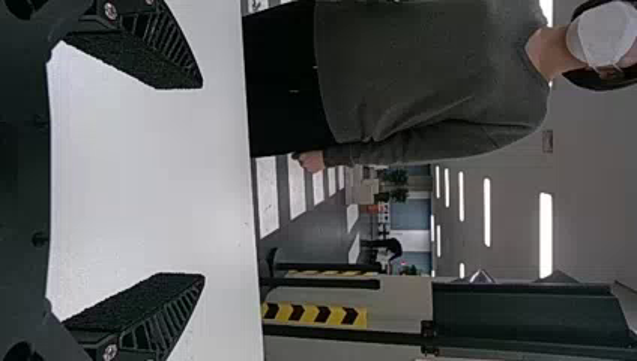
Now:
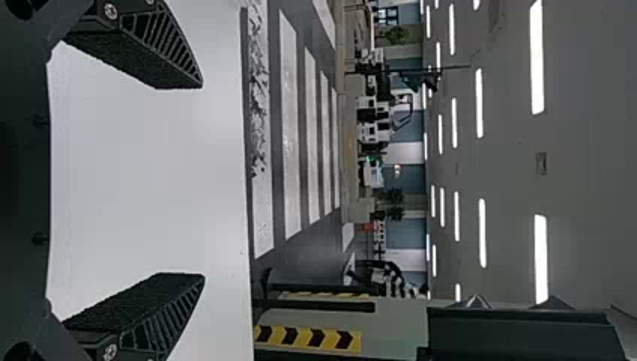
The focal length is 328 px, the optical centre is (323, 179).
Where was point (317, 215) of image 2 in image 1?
[322, 197]
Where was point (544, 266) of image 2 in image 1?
[549, 244]
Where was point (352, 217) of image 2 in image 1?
[356, 198]
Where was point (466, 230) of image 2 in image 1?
[471, 211]
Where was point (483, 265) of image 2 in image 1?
[487, 244]
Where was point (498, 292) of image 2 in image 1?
[501, 270]
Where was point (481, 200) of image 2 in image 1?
[486, 180]
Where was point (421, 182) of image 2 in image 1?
[425, 164]
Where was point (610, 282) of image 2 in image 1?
[615, 257]
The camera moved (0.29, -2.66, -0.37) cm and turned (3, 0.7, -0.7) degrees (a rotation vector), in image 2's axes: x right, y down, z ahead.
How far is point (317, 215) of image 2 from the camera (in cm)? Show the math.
In image 1: (322, 197)
Lens distortion: small
With the camera's turn undone = (322, 197) rotated by (-3, -0.7, 0.7) degrees = (318, 214)
Shift in x = 318 - 317 = 1 px, too small to triangulate
Estimated depth ≈ 451.5 cm
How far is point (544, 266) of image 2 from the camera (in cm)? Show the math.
In image 1: (549, 244)
Lens distortion: small
With the camera's turn undone = (549, 244) rotated by (-3, -0.7, 0.7) degrees = (545, 264)
Shift in y = 264 - 266 = -2 px, too small to triangulate
Estimated depth ≈ 358.3 cm
